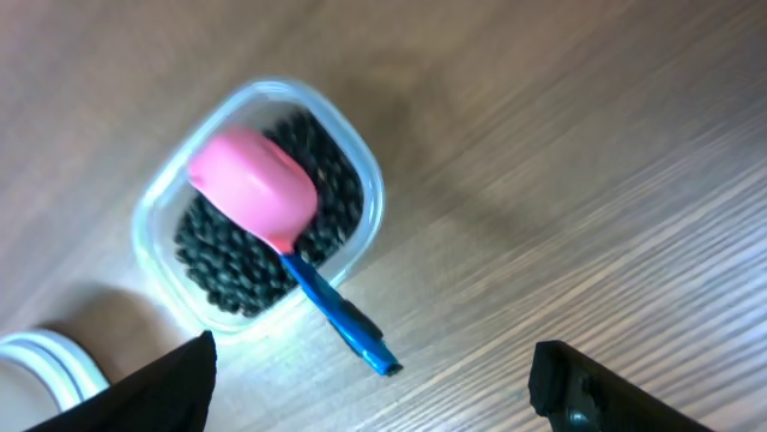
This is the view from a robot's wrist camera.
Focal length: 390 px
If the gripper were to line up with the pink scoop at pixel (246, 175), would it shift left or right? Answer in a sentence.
Pretty sure it's left.

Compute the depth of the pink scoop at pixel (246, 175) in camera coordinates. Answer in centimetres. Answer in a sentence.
It's roughly 20 cm from the lens.

